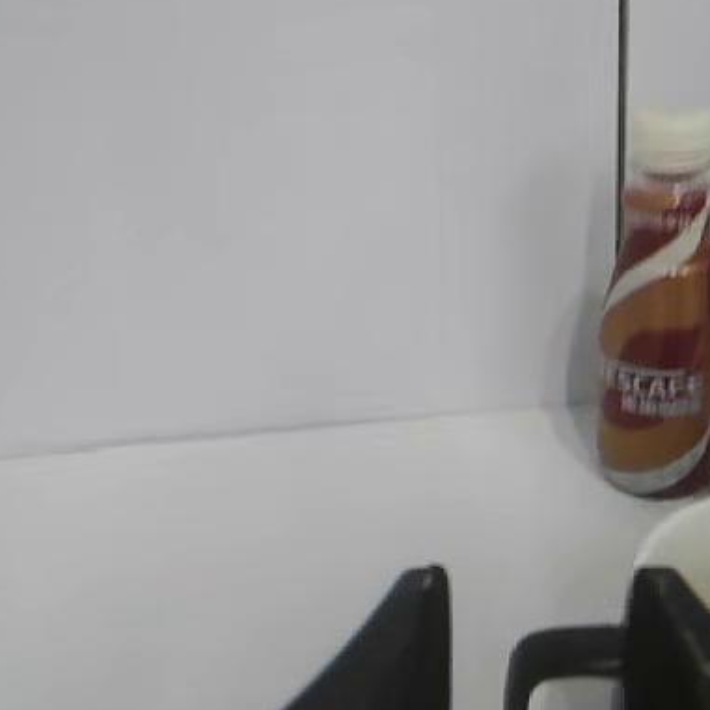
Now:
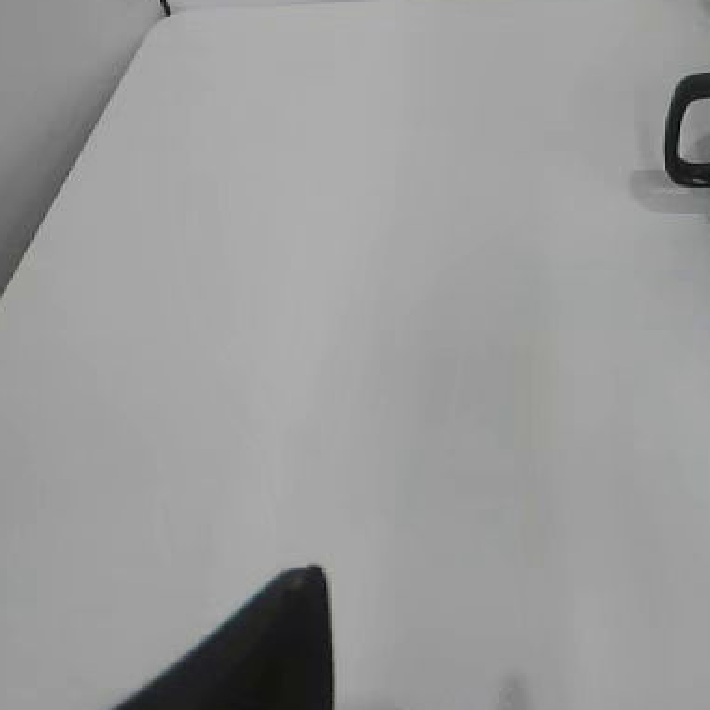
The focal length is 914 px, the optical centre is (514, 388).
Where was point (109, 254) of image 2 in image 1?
out of view
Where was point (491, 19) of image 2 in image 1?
[280, 468]
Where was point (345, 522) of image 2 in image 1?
out of view
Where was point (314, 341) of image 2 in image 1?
out of view
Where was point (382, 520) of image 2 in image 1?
out of view
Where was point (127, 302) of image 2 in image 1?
out of view
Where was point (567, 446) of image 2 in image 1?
out of view
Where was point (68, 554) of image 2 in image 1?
out of view
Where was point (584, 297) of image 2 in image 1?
out of view
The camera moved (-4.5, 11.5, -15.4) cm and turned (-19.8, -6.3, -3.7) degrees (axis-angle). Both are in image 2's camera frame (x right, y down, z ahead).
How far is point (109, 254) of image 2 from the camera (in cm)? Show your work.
Same point in image 1: out of view, so can't triangulate
Depth by eye ≈ 44.8 cm
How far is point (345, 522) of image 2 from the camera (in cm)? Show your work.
Same point in image 1: out of view, so can't triangulate
Depth by eye ≈ 33.6 cm
